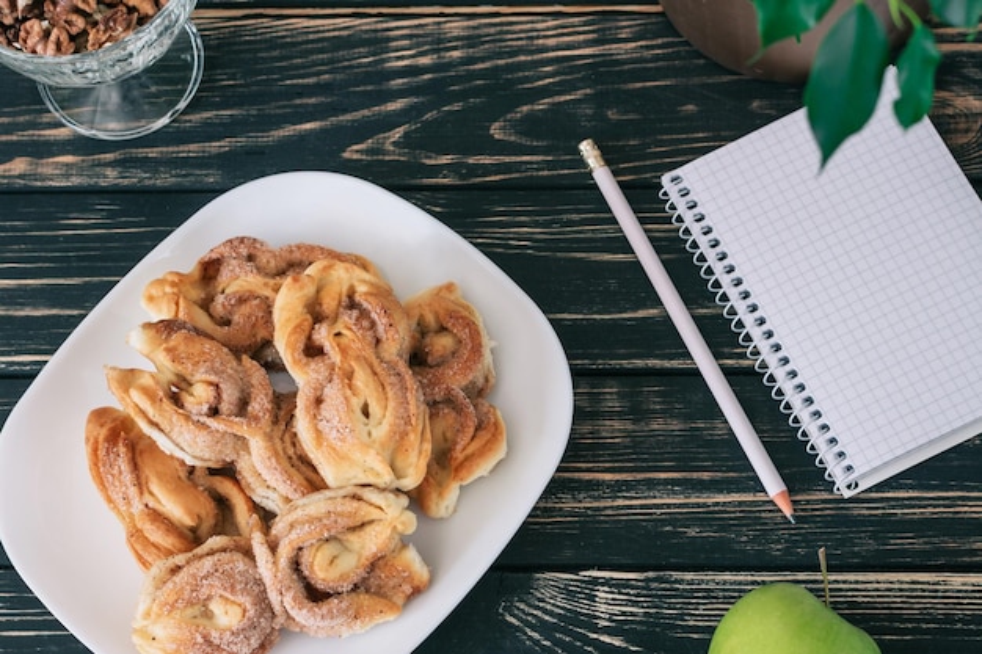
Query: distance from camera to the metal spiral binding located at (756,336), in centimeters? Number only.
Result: 83.3
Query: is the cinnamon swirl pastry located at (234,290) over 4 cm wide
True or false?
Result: True
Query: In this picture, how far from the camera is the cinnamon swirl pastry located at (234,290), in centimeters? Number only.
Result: 78.9
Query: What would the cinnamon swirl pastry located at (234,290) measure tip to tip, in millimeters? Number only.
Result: 94
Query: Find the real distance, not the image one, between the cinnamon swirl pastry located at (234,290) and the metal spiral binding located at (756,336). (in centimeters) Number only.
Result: 23.9
